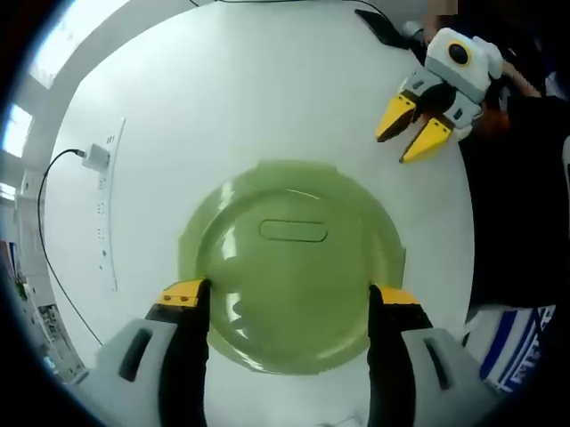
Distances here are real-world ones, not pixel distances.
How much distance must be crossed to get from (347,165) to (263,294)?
157mm

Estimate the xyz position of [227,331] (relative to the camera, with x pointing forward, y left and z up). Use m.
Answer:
(0.105, 0.045, -0.087)

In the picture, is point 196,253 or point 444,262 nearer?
point 196,253

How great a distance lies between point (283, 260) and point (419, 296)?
0.199 m

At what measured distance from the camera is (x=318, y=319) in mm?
108

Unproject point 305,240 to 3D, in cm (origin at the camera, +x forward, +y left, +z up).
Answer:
(11.6, -0.9, -2.1)

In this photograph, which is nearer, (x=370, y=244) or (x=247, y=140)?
(x=370, y=244)

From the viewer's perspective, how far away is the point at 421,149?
0.112m

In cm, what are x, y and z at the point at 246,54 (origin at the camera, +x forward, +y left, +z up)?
(22.3, 7.3, 24.5)

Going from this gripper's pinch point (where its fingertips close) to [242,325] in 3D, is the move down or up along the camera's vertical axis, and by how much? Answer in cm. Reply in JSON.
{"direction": "down", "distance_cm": 3.0}

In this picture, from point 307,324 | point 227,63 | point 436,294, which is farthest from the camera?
point 227,63

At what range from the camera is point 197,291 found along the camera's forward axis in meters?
0.089

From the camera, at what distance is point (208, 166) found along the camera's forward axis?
0.198m

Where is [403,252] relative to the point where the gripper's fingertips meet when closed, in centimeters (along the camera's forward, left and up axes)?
(6.4, -13.3, -0.2)

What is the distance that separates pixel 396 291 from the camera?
0.091 m

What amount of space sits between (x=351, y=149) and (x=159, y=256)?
0.864ft

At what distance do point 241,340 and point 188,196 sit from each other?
0.162m

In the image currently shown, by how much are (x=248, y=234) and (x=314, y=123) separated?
0.156 metres

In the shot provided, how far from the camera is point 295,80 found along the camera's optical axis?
0.704 feet

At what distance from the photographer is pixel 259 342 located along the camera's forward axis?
10.4 cm

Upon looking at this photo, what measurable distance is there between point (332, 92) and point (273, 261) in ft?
0.726

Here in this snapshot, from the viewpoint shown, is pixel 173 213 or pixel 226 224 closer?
pixel 226 224

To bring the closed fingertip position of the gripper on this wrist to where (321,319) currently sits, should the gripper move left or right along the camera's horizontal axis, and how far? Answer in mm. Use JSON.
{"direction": "right", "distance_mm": 23}

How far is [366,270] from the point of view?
113 mm

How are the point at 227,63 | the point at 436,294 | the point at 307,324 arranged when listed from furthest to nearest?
the point at 227,63 > the point at 436,294 > the point at 307,324

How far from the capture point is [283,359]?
10.1 centimetres

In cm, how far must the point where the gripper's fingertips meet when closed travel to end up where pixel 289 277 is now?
1.3
